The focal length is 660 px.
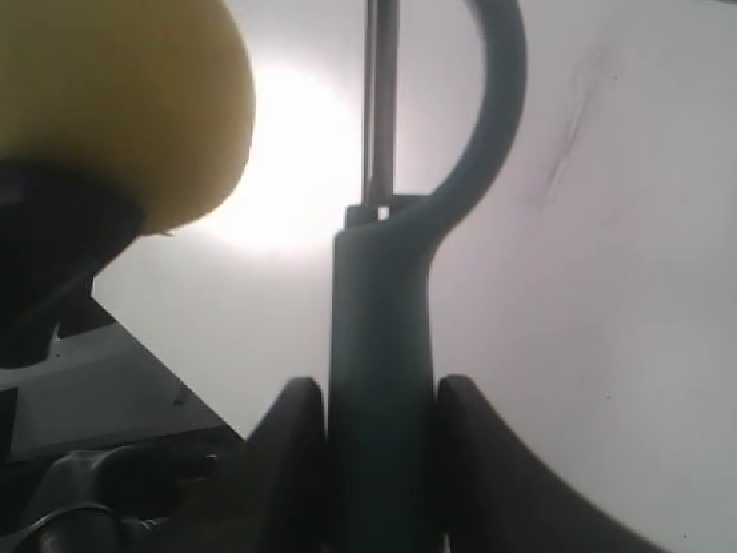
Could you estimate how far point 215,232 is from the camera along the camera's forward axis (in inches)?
24.61

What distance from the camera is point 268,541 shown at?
0.074 m

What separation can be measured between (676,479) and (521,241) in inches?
4.95

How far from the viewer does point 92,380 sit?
1.222 metres

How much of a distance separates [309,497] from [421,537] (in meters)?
0.018

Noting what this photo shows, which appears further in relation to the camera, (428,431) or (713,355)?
(713,355)

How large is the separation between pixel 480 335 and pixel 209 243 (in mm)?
362

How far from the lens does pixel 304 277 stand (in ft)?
1.597

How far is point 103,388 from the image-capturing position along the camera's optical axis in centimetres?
121.9

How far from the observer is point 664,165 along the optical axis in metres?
0.272

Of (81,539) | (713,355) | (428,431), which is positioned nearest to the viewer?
(428,431)

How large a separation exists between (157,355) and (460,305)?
451 millimetres

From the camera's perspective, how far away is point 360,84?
45.5 centimetres

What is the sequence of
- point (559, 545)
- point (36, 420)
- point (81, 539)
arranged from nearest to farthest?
point (559, 545)
point (81, 539)
point (36, 420)

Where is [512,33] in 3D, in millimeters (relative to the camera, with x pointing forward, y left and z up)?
(117, -26, 44)

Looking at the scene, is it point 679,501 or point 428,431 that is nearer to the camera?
point 428,431

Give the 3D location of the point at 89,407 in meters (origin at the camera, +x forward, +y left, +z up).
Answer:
(1.214, 0.506, -0.237)

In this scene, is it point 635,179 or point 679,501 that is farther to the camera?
point 635,179

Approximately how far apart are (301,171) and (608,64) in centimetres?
26.4

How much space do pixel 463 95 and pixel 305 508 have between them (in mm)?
319

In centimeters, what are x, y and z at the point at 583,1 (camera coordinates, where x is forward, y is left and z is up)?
(31.3, -10.3, 13.2)

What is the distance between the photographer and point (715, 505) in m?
0.244

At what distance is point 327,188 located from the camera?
47.6 cm
